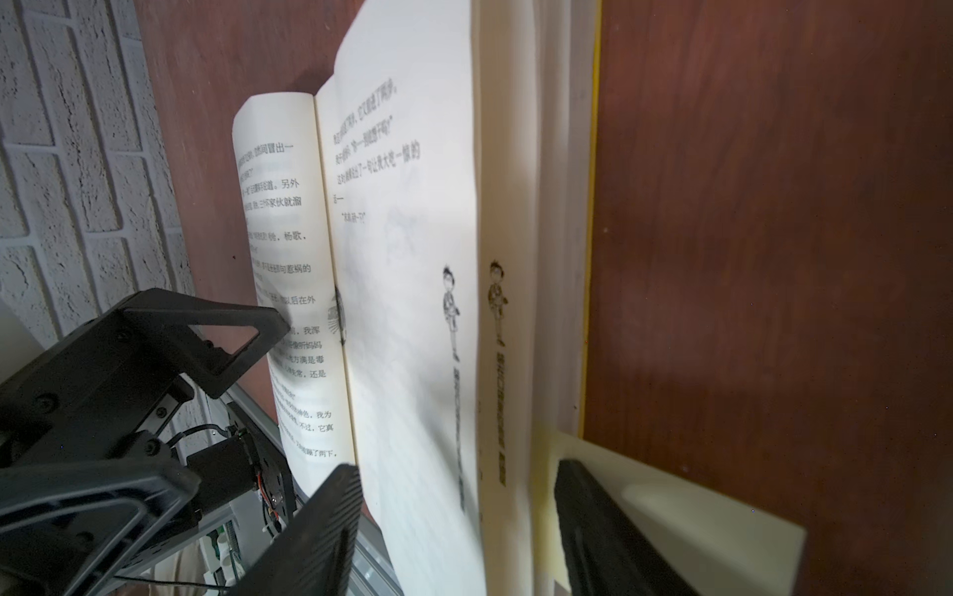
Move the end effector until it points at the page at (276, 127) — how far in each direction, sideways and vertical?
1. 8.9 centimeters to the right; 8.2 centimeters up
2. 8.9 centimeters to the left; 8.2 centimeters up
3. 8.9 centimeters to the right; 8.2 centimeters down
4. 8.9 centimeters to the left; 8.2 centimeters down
2. 8.9 centimeters to the left; 8.2 centimeters up
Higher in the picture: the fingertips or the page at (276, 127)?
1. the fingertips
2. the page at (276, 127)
2. the page at (276, 127)
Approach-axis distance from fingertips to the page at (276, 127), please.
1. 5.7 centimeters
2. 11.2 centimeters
2. 11.2 centimeters
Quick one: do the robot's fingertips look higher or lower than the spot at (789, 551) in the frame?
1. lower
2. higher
2. higher
